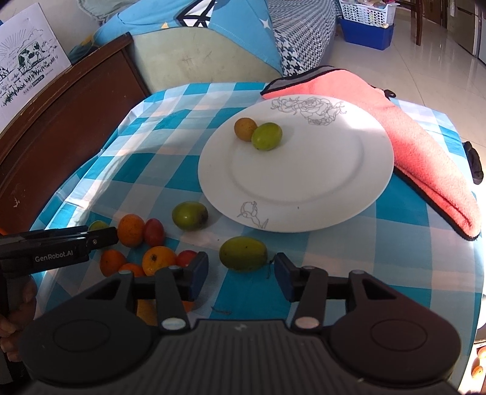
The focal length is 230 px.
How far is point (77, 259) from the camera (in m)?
0.148
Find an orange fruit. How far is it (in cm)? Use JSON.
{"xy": [159, 257], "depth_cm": 17.2}
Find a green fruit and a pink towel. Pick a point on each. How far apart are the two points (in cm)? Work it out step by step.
Green fruit: at (242, 254), depth ≈ 15.9 cm
Pink towel: at (422, 163), depth ≈ 15.7 cm
Gap across the image ≈ 18.3 cm
Depth gap = 15.9 - 15.7 = 0.2 cm
Total distance = sqrt(gap across the image^2 + depth gap^2) = sqrt(18.3^2 + 0.2^2) = 18.3 cm
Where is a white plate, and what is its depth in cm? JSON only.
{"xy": [331, 165], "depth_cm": 20.3}
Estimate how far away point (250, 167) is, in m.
0.232
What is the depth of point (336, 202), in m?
0.172
